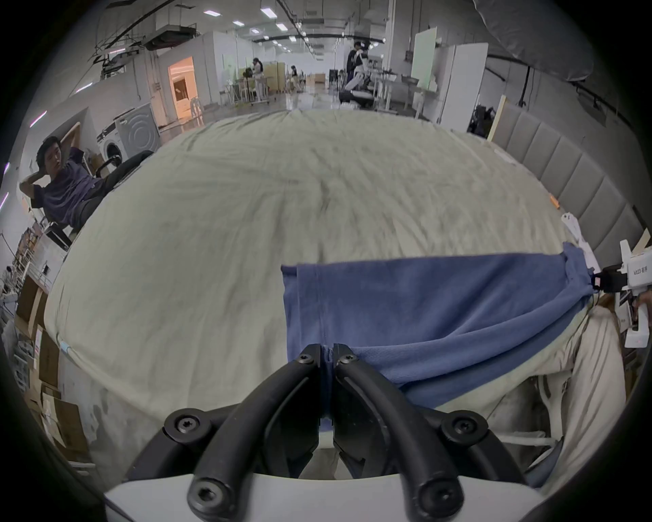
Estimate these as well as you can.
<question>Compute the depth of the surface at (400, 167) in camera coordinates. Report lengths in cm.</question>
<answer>Looks like 35.4 cm.</answer>
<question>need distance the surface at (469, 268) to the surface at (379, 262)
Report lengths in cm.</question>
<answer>11.1 cm</answer>
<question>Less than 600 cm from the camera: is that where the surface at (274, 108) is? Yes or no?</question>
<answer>yes</answer>
